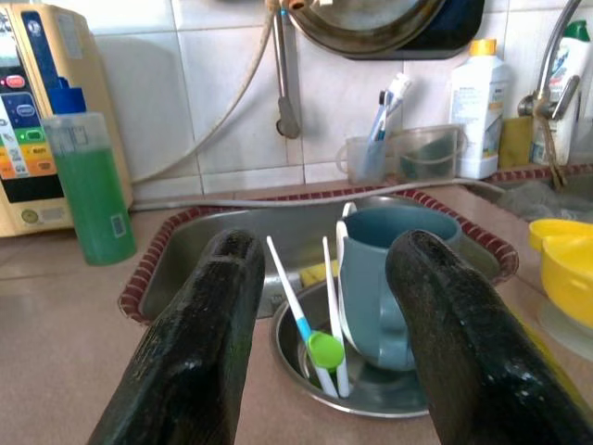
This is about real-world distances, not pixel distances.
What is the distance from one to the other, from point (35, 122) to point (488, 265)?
558mm

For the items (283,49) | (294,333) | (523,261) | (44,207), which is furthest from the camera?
(283,49)

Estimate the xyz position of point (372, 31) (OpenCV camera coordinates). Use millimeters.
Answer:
(115, -287, 568)

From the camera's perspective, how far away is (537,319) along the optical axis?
29.5 cm

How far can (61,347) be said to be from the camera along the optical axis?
0.304 m

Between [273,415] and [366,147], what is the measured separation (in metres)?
0.491

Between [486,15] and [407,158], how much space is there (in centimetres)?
30.2

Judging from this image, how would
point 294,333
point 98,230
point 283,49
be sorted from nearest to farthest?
1. point 294,333
2. point 98,230
3. point 283,49

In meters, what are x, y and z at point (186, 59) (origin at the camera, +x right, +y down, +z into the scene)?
(-0.181, -0.260, 0.607)

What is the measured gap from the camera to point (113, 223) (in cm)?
43.3

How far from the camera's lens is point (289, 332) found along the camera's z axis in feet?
0.912

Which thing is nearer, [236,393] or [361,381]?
[236,393]

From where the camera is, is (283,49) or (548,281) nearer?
(548,281)

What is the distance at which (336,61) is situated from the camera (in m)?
0.639

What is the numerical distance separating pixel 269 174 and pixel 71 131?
0.355 meters

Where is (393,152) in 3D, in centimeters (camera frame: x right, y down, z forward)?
(16.2, -11.4, 63.3)

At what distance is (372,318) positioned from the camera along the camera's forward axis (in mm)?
230

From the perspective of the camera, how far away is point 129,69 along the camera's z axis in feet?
1.966

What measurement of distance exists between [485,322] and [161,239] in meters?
0.501

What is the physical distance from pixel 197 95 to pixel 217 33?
0.102m

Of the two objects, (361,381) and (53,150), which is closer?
(361,381)

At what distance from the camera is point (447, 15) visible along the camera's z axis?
0.595 metres

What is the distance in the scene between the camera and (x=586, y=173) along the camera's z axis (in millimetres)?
691
